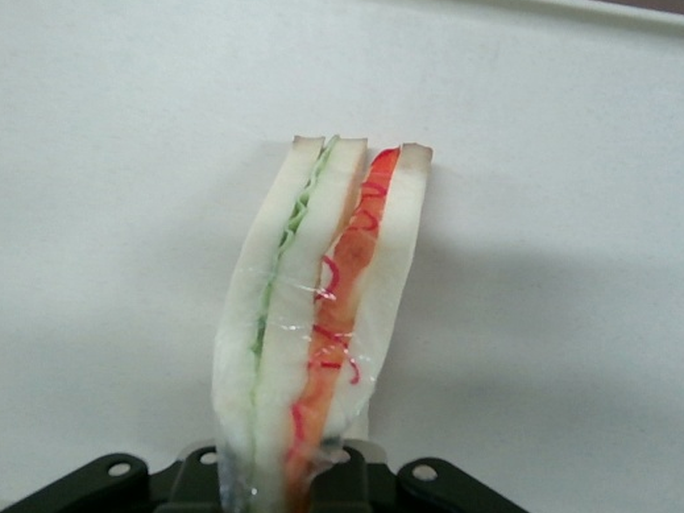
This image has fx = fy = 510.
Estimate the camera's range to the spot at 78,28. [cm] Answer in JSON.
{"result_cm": 19.3}

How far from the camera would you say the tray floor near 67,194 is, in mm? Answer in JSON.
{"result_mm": 206}

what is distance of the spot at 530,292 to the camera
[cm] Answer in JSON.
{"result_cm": 21.0}

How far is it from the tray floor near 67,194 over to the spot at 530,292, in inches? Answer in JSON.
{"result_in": 7.6}

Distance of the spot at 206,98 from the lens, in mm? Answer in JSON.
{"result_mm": 197}

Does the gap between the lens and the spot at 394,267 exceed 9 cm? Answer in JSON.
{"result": true}

